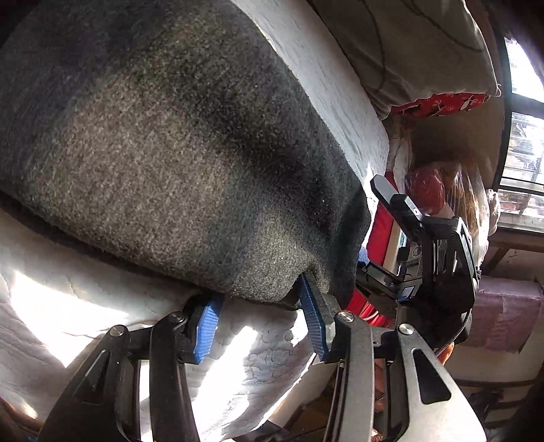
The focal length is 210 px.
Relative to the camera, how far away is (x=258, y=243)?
8.7 cm

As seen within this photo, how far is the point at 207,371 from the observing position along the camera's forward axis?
11.6cm

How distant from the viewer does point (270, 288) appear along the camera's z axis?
97 mm

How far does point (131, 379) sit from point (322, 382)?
87.33 inches

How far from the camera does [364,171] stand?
0.244 metres

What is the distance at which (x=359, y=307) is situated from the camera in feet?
1.315

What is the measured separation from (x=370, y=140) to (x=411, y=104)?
22.4 cm

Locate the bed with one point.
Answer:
(68,306)

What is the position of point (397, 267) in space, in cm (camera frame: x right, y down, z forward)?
(33.2, 10.7, 42.6)

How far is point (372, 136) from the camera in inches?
10.67

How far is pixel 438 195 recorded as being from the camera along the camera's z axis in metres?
0.491

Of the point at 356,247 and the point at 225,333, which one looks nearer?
the point at 225,333

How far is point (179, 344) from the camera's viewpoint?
0.064 metres

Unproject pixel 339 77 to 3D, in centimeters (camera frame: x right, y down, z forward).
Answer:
(9.3, -17.6, 19.6)

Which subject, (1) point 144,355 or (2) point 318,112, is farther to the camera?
(2) point 318,112

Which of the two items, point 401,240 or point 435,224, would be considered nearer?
point 435,224

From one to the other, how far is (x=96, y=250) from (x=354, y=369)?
0.107m

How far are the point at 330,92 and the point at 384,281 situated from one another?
202 mm
